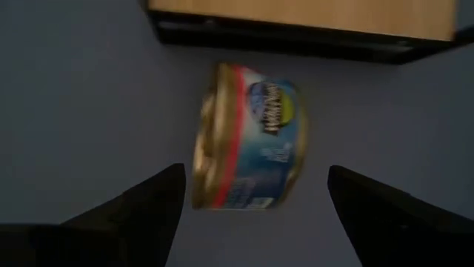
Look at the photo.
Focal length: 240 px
Q: How far should you strafe to line up with the blue-labelled can seen at (248, 145)?
A: 6 millimeters left
Q: Which vertical way does the arm shift, in its camera's picture, to aim straight at the blue-labelled can seen at (248, 145)?
A: up
